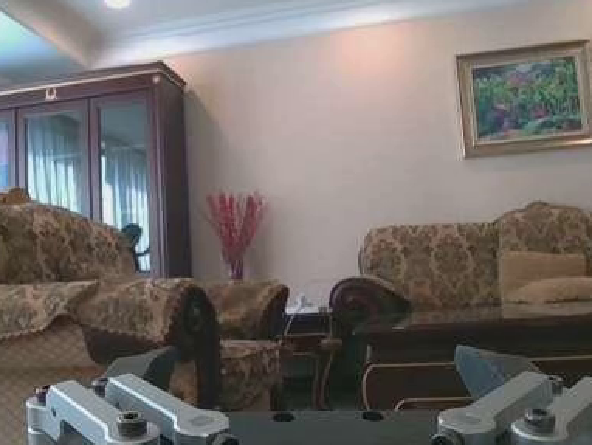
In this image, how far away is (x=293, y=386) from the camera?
3481 millimetres

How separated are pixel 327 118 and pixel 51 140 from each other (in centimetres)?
176.3

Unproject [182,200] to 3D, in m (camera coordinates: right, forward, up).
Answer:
(-0.730, 3.897, 0.138)

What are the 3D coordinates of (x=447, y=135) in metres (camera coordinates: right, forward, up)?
(0.924, 3.753, 0.531)

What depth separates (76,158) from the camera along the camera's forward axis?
3787mm

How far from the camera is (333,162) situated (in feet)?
12.69

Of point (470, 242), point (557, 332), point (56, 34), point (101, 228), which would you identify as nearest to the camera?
point (557, 332)

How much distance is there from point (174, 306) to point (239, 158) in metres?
2.61

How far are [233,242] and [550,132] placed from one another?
2.01 m

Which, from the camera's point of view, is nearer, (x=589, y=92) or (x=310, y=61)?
(x=589, y=92)

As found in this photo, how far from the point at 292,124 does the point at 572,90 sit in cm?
169.8

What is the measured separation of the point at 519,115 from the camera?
366.9 cm

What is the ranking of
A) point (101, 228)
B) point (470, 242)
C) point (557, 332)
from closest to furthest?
1. point (557, 332)
2. point (101, 228)
3. point (470, 242)

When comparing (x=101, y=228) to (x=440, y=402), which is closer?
(x=440, y=402)

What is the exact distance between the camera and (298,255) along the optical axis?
3838mm

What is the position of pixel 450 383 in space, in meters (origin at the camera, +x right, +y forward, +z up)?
(0.398, 1.586, -0.417)

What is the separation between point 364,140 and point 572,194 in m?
1.26

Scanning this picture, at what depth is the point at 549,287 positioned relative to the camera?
273.9cm

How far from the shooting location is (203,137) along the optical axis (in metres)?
4.05

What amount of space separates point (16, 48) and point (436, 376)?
350.9 cm

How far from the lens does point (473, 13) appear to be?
12.495 feet

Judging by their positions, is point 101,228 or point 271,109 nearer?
point 101,228

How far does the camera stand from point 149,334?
143.1 centimetres
